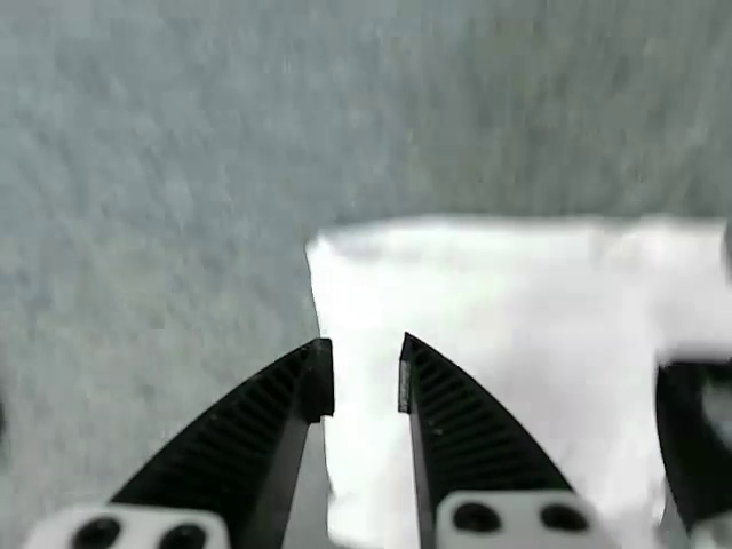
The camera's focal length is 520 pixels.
Operator: How far away does point (562, 188) sit from the point where this was shot? (Unit: cm)
Robot: approx. 21.1 cm
Operator: How far away does the white shirt at pixel (515, 344) sit from the point where this was shot? (Unit: cm)
Robot: approx. 22.5 cm
Operator: How far away does point (41, 468) sit from the point where this was shot? (Unit: cm)
Robot: approx. 23.8 cm
Operator: How far away does point (517, 189) sit from the point where this was shot? (Unit: cm)
Robot: approx. 21.0 cm
Operator: How far away does point (347, 327) sit from the point where this was shot? (Unit: cm)
Robot: approx. 22.2 cm
Operator: How far away does point (638, 436) sit from the point where this was shot? (Unit: cm)
Robot: approx. 23.2 cm
Operator: Please tell me whether point (454, 480) or point (419, 98) is farther from the camera.
Robot: point (419, 98)
